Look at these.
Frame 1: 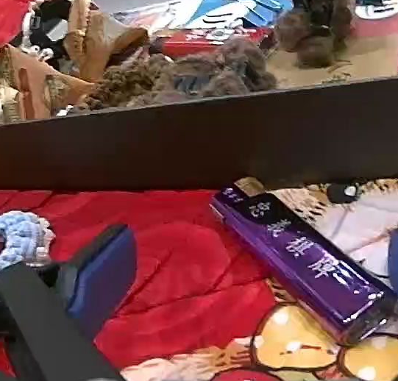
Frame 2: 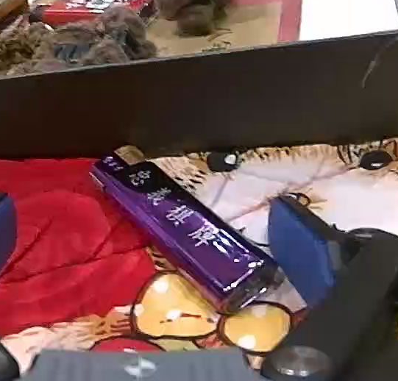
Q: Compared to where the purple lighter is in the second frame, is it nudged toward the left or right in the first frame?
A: right
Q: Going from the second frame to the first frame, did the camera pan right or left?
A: left
